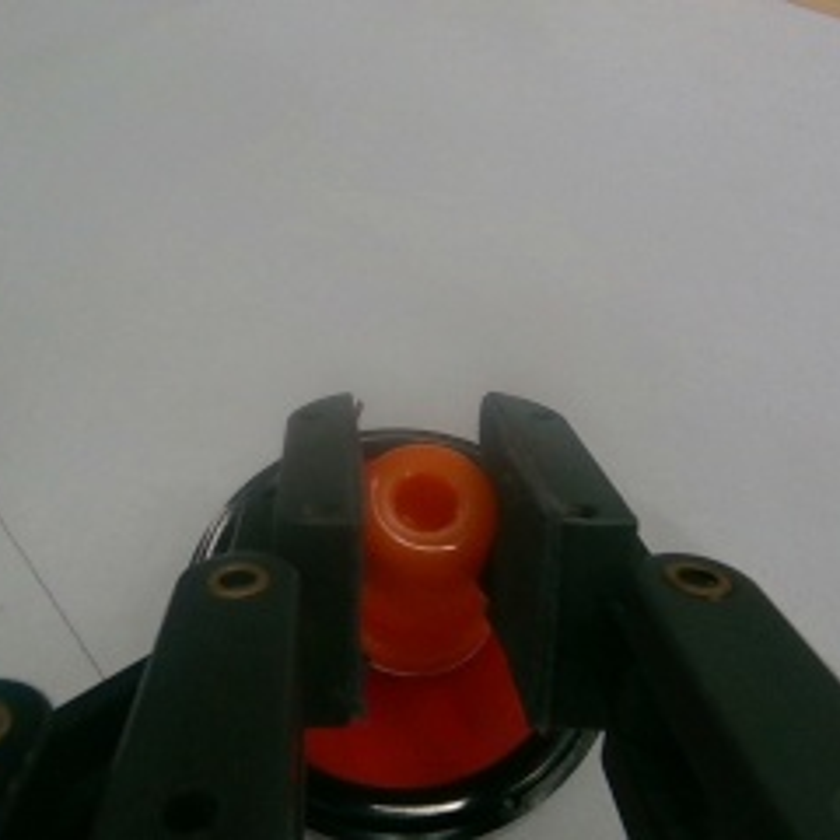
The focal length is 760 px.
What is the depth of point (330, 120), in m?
0.228
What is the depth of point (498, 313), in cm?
17.6
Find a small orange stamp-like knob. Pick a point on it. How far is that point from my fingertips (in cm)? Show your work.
Where the fingertips would meet: pixel (412, 463), depth: about 11.2 cm
Small orange stamp-like knob: pixel (432, 502), depth: about 9.4 cm
Forward = object depth - fingertip depth = 9.4 - 11.2 = -1.8 cm
Right of the fingertips: about 0.1 cm
Down from the fingertips: about 0.4 cm
Total distance = sqrt(forward^2 + right^2 + down^2) = sqrt((-1.8)^2 + 0.1^2 + 0.4^2) = 1.8 cm
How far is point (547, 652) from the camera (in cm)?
7.5
